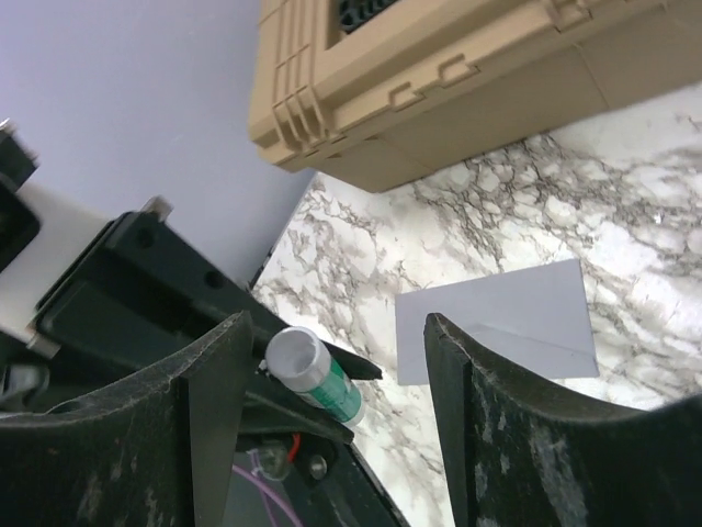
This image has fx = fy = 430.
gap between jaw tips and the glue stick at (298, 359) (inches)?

0.7

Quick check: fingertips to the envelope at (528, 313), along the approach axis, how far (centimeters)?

16.1

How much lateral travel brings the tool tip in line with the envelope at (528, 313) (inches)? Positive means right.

7.2

